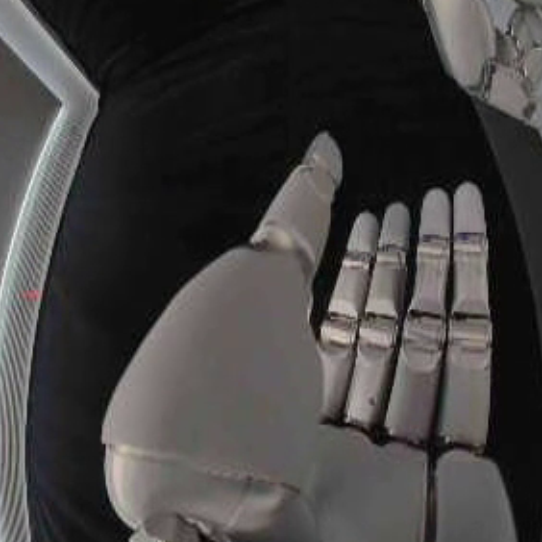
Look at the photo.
Operator: hey which is further back, the spot at pixel x=191, y=160 or the spot at pixel x=412, y=164
(a) the spot at pixel x=191, y=160
(b) the spot at pixel x=412, y=164
Robot: a
Operator: Please determine how far apart the spot at pixel x=491, y=214 and the spot at pixel x=412, y=164 are.
(a) 0.128 m
(b) 0.241 m
Robot: b
Operator: Compute the norm of the vector from the spot at pixel x=100, y=179 to the spot at pixel x=498, y=254.
(a) 1.541 m
(b) 3.145 m
Robot: a
Operator: How long would a straight line from the spot at pixel x=166, y=243 to the spot at pixel x=191, y=160 be?
(a) 0.493 m
(b) 0.260 m
Robot: b
Operator: Depth to the spot at pixel x=166, y=243, please.
(a) 0.181 m
(b) 0.507 m
(c) 0.303 m
(d) 0.848 m
Robot: d
